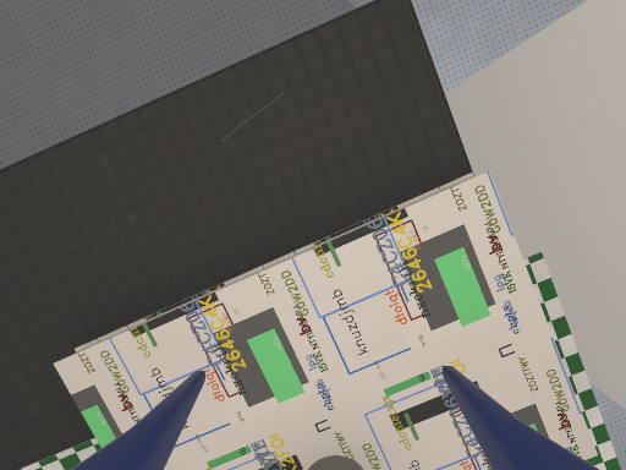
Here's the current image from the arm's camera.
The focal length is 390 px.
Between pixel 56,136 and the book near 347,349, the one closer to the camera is the book near 347,349.
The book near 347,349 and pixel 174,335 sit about 0.077 m from each other.
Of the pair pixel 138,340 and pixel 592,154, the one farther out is pixel 592,154.
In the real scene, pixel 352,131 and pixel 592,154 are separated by 0.566 m, point to point.
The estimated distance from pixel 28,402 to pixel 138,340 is 0.078 m.
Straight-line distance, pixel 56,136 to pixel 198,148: 1.149 m.
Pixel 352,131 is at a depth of 0.175 m.
